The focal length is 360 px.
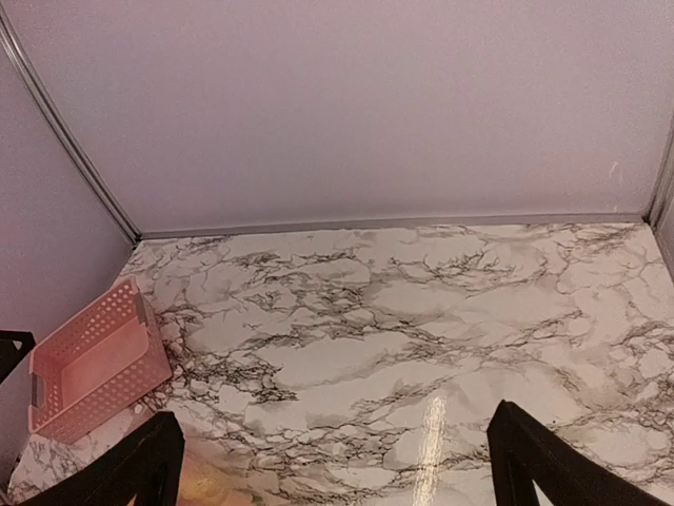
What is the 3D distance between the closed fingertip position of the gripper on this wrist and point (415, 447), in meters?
0.34

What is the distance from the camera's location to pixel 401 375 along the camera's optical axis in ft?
1.43

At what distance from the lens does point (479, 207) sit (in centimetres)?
58.4

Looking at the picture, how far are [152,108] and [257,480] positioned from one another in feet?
2.10

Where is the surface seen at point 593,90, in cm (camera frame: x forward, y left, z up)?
(38.1, -37.0, 22.4)

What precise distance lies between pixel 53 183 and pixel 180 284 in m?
0.42

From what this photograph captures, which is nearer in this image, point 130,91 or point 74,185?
point 130,91

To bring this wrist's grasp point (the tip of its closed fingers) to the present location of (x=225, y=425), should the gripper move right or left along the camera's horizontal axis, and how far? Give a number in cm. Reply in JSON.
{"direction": "left", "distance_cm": 14.4}

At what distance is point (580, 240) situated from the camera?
48.7 cm

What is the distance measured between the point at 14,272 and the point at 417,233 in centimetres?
82.8

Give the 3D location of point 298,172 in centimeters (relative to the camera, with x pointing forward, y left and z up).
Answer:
(63.1, 5.4, 13.7)

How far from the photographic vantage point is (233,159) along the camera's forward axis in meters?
0.64

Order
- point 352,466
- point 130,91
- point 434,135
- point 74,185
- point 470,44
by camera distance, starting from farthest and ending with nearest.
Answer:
point 74,185 > point 130,91 > point 434,135 > point 470,44 > point 352,466

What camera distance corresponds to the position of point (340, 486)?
355 millimetres

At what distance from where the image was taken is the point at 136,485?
0.215 feet

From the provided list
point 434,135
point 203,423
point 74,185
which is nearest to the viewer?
point 203,423

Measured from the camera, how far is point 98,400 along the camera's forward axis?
17.94 inches

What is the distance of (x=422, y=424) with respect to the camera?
1.257 ft

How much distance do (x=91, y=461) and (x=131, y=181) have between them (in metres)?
0.61

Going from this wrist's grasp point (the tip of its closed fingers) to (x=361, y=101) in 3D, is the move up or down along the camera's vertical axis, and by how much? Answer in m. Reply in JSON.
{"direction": "up", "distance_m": 0.270}

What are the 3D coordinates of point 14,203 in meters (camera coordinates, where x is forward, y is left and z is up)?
(0.574, 0.679, 0.100)

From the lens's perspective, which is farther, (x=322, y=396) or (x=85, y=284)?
(x=85, y=284)

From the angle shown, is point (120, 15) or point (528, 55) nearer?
point (528, 55)

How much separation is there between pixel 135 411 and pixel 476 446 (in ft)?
1.66

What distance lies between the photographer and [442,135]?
1.674 ft

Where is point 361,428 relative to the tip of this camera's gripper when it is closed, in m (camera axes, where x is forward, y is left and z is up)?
(0.306, -0.037, -0.163)

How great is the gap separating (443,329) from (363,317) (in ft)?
0.38
